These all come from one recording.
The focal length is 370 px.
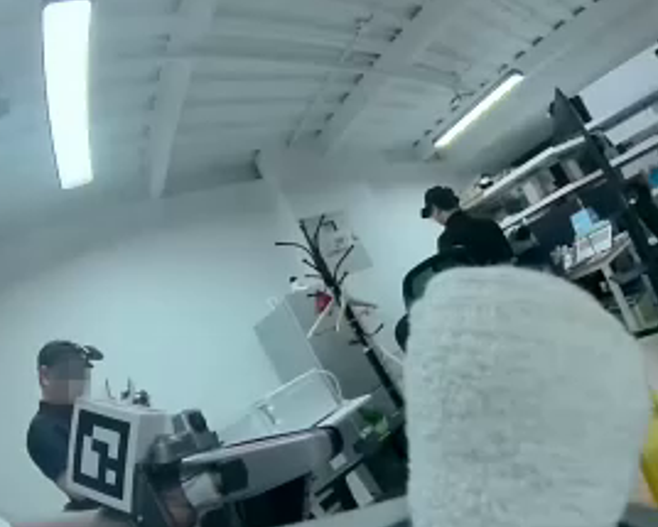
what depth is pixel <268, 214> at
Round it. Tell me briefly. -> The depth of pixel <268, 214> is 3.4 m.
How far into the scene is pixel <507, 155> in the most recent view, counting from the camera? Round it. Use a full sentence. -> Along the camera's viewing axis, pixel <507, 155> in the most recent view is 4.4 m out.
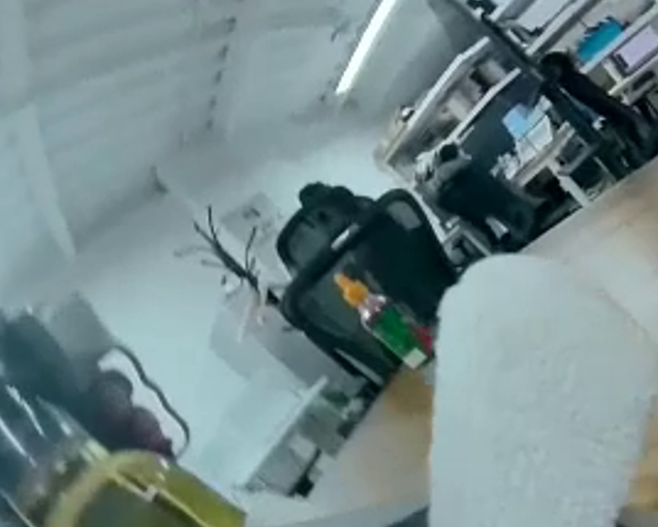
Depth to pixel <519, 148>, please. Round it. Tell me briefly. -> In camera coordinates, pixel <519, 148> has a depth of 2.5 m.
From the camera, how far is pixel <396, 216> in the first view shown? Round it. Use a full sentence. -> In camera coordinates, pixel <396, 216> in the first view shown has a depth of 3.8 m.
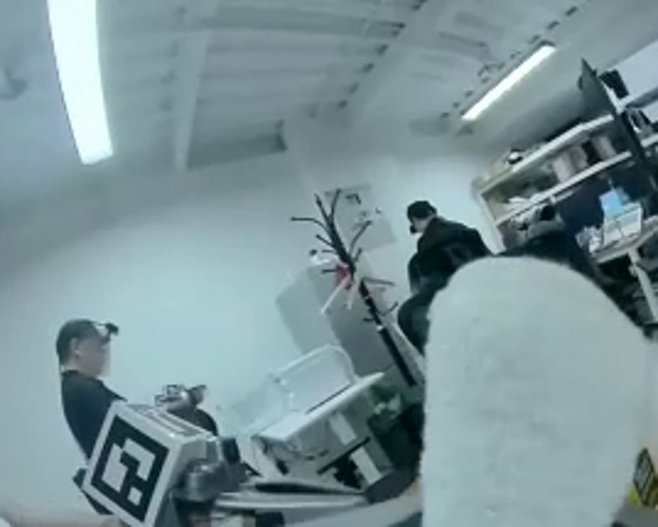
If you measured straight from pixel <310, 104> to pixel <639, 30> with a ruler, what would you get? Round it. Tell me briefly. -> Pixel <310, 104> and pixel <639, 30> are 3.2 m apart.
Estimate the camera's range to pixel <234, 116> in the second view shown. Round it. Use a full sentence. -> The photo places pixel <234, 116> in the second view shown at a depth of 3.2 m.
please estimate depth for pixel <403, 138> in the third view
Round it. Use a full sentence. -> The distance between the lens and pixel <403, 138> in the third view is 3.9 m.
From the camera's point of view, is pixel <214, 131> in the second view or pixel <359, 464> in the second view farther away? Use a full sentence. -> Of pixel <359, 464> in the second view and pixel <214, 131> in the second view, the one sitting further away is pixel <214, 131> in the second view.
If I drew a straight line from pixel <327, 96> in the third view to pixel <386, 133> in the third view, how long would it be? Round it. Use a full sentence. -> From pixel <327, 96> in the third view to pixel <386, 133> in the third view it is 0.8 m.
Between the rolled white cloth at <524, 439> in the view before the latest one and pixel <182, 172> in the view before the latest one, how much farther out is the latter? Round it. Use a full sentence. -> Behind the rolled white cloth at <524, 439> in the view before the latest one, at a greater camera distance, sits pixel <182, 172> in the view before the latest one, by 3.2 m.
